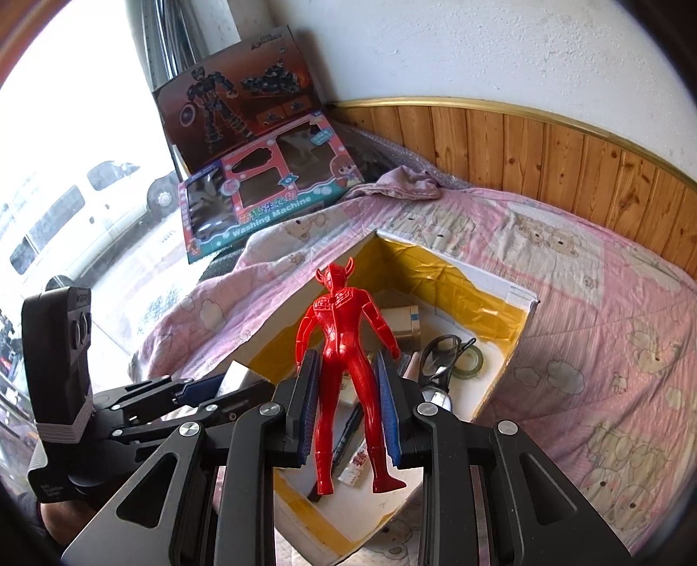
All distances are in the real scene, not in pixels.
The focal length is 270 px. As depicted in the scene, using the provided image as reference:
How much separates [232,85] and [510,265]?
0.829 meters

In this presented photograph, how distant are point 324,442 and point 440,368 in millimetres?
239

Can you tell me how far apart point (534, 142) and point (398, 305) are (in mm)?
460

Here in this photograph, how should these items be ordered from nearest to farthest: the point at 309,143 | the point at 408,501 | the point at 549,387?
1. the point at 408,501
2. the point at 549,387
3. the point at 309,143

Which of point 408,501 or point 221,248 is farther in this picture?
point 221,248

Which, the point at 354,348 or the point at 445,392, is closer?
the point at 354,348

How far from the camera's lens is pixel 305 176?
0.630 metres

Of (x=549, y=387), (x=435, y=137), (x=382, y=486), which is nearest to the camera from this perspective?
(x=382, y=486)

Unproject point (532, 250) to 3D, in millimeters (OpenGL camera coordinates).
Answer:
(354, 71, -413)

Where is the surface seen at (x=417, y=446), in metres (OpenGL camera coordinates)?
(0.021, -0.045, -0.065)

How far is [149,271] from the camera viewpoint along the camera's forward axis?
8.625 feet

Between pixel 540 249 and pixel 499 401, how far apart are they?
1.032ft

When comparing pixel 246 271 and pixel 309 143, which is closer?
pixel 246 271

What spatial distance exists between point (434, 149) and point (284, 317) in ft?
1.861

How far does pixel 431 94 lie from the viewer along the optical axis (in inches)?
19.26

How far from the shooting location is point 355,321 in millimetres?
125

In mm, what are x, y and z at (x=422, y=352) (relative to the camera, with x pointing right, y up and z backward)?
(102, -84, -338)

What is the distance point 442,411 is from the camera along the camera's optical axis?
7.4 centimetres

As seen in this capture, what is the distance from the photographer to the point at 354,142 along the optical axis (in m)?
0.695

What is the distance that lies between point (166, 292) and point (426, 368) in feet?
1.957

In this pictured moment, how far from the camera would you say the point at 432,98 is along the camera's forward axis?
491 mm

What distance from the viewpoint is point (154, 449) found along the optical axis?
83mm

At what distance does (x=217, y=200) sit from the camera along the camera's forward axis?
25.12 inches
